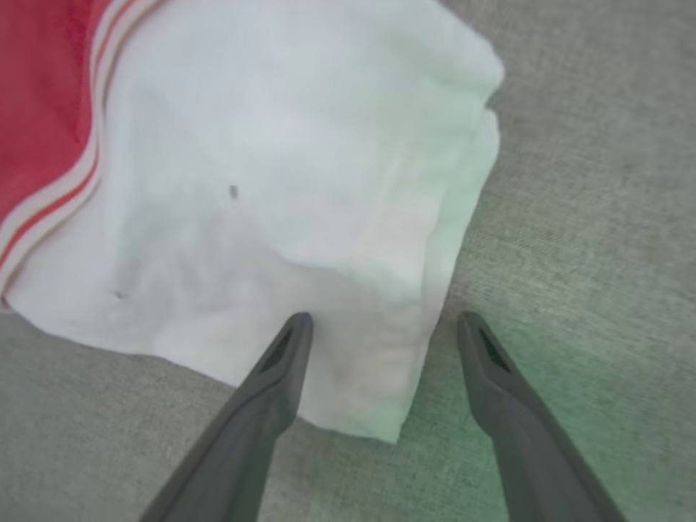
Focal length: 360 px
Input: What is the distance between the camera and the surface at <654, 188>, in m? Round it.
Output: The depth is 0.11 m.
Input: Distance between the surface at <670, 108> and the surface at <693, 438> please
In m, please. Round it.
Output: Around 0.11 m, point to point.
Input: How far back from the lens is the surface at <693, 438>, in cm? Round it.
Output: I'd estimate 10 cm.
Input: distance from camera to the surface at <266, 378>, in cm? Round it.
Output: Its depth is about 8 cm.
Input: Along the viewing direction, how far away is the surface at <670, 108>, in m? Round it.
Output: Depth: 0.11 m.
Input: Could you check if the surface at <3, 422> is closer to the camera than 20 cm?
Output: Yes.
